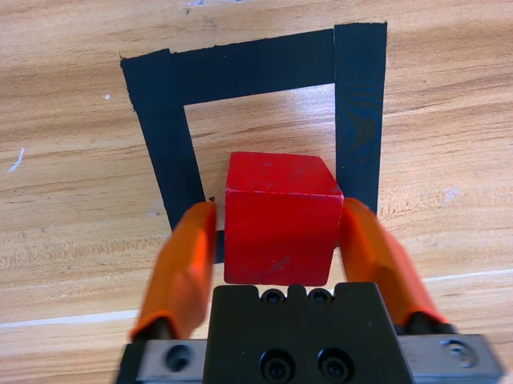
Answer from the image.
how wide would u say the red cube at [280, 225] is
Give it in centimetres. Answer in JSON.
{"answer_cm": 3.9}
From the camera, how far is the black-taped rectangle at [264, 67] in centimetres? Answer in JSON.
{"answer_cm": 12.4}
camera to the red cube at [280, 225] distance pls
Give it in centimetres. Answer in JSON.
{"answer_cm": 11.0}
